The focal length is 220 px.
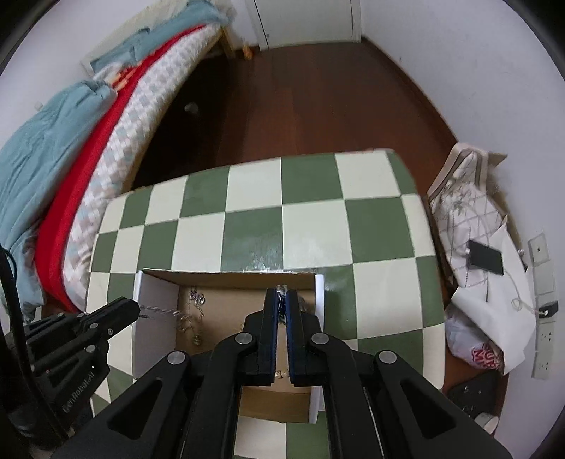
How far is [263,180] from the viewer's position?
289 millimetres

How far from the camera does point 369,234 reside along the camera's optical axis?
23.6 cm

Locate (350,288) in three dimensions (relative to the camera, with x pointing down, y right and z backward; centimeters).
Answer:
(5.2, 7.4, -22.0)

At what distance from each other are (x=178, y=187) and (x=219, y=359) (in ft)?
1.05

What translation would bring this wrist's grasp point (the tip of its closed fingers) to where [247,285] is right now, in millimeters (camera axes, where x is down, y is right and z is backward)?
(9, -35, -85)

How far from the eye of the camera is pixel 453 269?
1.475ft

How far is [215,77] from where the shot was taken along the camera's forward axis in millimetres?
1342

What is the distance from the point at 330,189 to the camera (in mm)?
266

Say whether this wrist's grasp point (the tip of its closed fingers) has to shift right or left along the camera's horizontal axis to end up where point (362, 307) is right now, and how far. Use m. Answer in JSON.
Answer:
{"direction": "right", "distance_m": 0.084}

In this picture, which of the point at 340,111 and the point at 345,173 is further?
the point at 340,111

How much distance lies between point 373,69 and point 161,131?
5.003 feet

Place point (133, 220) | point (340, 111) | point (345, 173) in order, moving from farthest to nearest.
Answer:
point (340, 111) > point (133, 220) > point (345, 173)

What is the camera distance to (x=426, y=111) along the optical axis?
2.753 ft

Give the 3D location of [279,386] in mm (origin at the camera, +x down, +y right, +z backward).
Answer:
(156, -2, -195)

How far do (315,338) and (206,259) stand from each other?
0.22 meters

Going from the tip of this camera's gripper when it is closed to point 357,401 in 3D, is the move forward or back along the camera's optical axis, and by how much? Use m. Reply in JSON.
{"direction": "back", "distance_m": 0.086}

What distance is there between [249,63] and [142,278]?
188.4 cm

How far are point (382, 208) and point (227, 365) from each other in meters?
0.24

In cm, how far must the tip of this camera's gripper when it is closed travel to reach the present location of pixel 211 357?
7.1

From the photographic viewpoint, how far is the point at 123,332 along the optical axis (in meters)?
0.25

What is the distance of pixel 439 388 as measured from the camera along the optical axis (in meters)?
0.15

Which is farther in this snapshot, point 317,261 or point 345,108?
point 345,108

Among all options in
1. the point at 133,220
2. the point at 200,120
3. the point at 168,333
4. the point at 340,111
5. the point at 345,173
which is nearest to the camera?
the point at 168,333

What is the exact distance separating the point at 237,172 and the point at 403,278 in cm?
26.1

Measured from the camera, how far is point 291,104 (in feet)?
3.31

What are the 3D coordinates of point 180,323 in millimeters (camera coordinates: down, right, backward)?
(104, -125, -237)

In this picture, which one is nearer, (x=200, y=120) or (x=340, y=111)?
(x=340, y=111)
